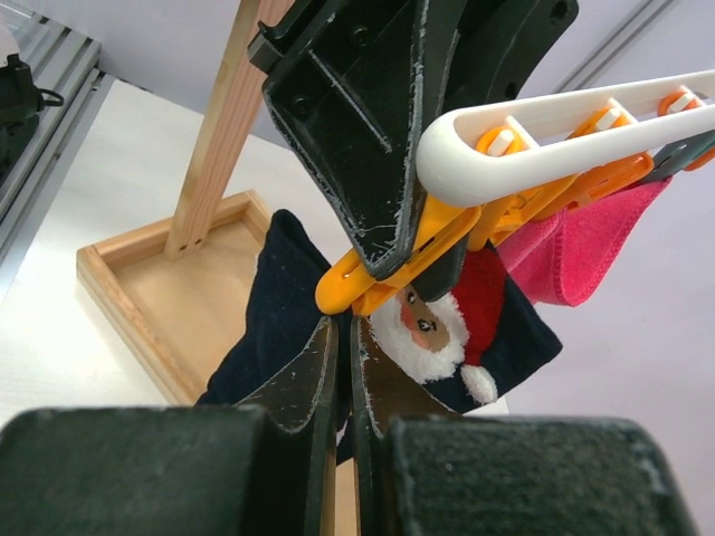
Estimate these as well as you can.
Q1. Could you tell me how far apart pixel [476, 359] and pixel [620, 319] really are?
A1. 20 inches

Q2. depth from camera for pixel [102, 266]
A2. 18 inches

Q3. What is the depth value of pixel [298, 340]?
A3. 7 inches

Q4. Now determine: pixel [266, 470] or pixel [620, 319], which is farther from the camera?
A4. pixel [620, 319]

Q5. Using depth, how far is pixel [298, 340] from pixel [266, 470]?
A5. 6 inches

Q6. How far apart are pixel [102, 266] and pixel [692, 482] in real space, point to point?
A6. 27 inches

Q7. hey which is further back, pixel [488, 112] or pixel [692, 482]
A7. pixel [692, 482]

Q8. What distance separates pixel [476, 359] from the camera?
A8. 8 inches

